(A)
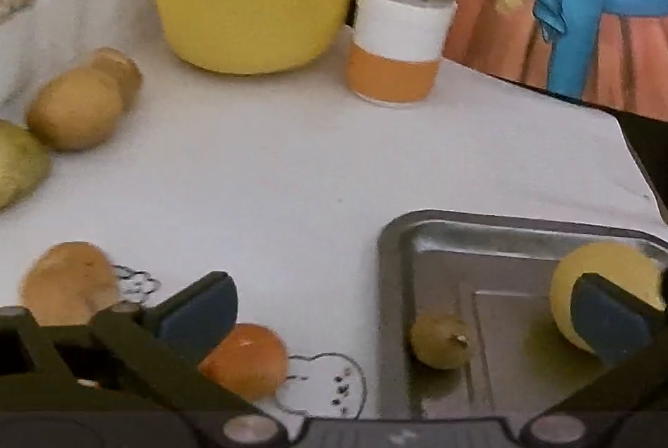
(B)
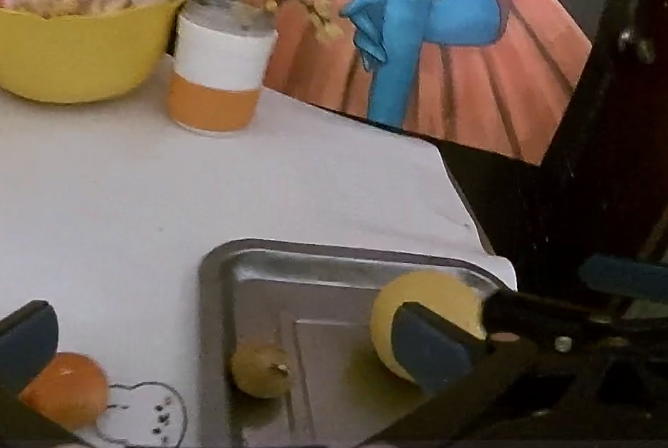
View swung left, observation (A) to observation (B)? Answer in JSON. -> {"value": "no"}
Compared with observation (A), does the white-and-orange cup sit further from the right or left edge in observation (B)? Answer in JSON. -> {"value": "right"}
